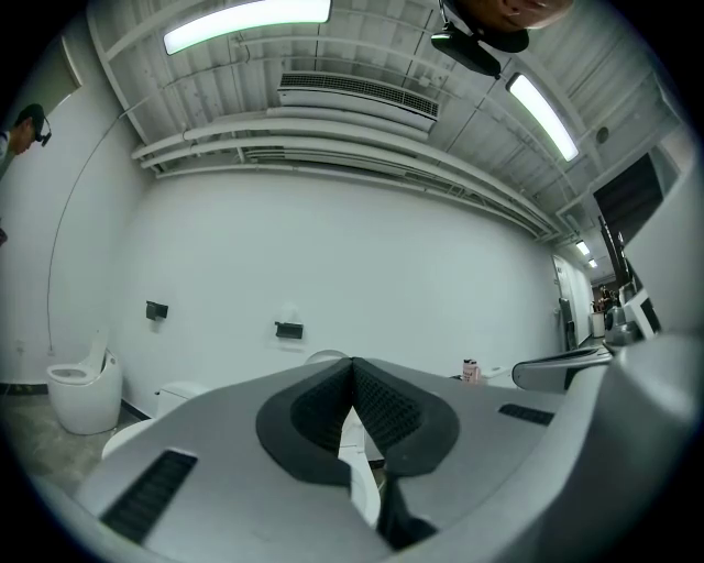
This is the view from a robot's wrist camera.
What's the camera's distance to the spot at pixel <268, 367>? Roughly is fine. Tell me briefly. -> Approximately 93 cm.
Quick one: depth of the spot at pixel <386, 357>? Roughly is fine. Tell me briefly. -> 108 cm from the camera.
How far does the spot at pixel <407, 312> lie from the point of view of this shot? Roughly is fine. Tell me briefly. -> 121 cm or so.
Please tell me the depth of the spot at pixel <228, 199> as seen from the camera. Roughly is fine. Tell me briefly. -> 124 cm, roughly.
please estimate depth for the spot at pixel <267, 253>
Roughly is fine. Tell me briefly. -> 116 cm.
How far from the camera would you say the spot at pixel <264, 294> is? Roughly is fine. Answer in a sentence. -> The depth is 107 cm.
